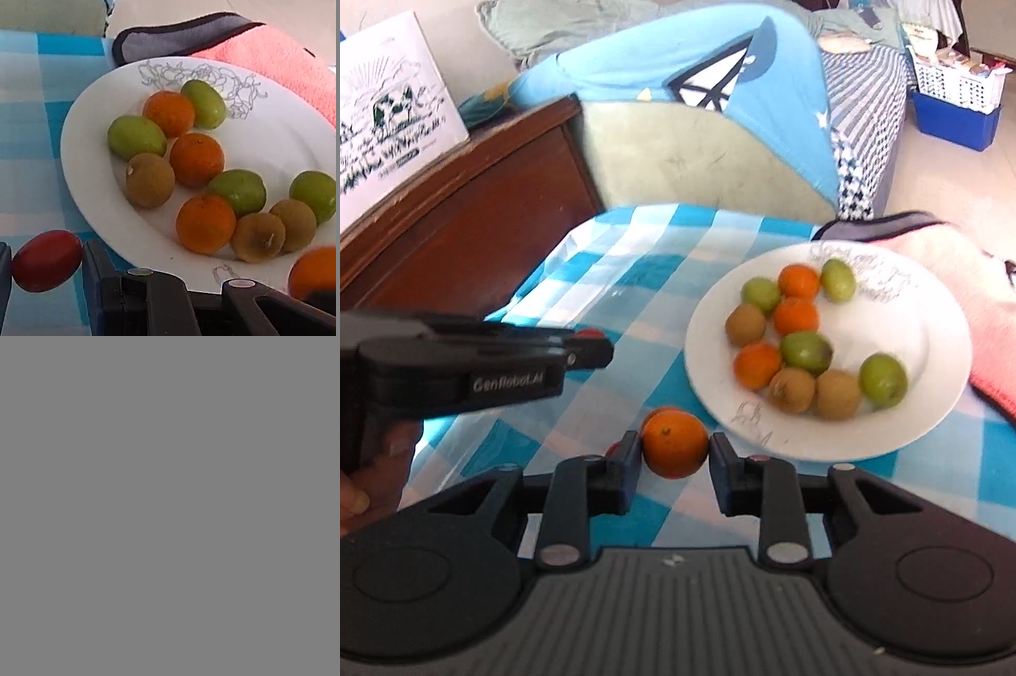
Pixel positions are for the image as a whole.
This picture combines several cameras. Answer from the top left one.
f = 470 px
> Check if the small red tomato at (47, 260) is closer to camera than the white plate at (299, 121). (Y/N)
Y.
> Depth reading at pixel (262, 94)? Tell me briefly.
Around 35.3 centimeters.
> How much distance separates the camera from pixel (158, 107)? Answer in a sentence.
The camera is 28.9 centimeters from pixel (158, 107).
> Please tell me whether pixel (194, 138) or pixel (333, 18) is farther from the camera. Tell me briefly.
Probably pixel (333, 18).
